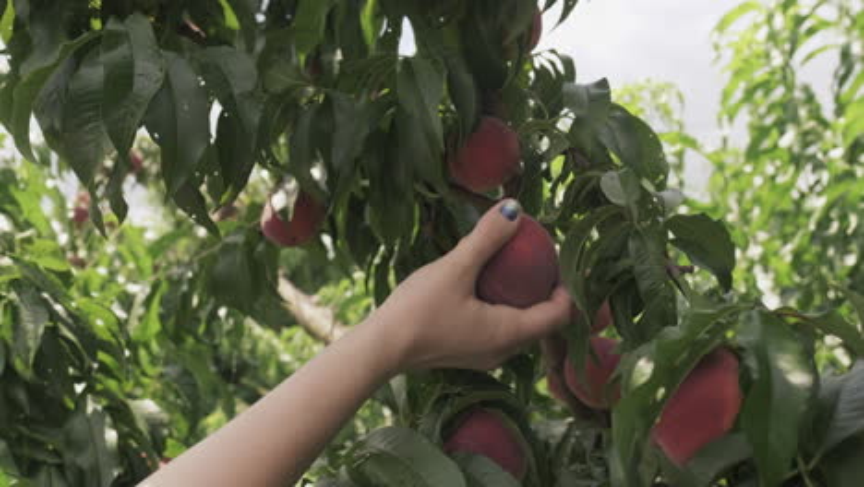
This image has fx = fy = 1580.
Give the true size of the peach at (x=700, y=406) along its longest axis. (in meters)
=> About 0.078 meters
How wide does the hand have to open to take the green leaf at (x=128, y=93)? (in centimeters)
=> About 3.4 centimeters
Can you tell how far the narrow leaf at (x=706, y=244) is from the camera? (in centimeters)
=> About 114.6 centimeters
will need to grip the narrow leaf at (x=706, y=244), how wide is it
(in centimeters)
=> About 3.4 centimeters
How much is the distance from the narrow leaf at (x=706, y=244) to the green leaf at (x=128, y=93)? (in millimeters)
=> About 426 millimeters
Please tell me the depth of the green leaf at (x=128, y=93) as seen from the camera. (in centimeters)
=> About 110.0 centimeters
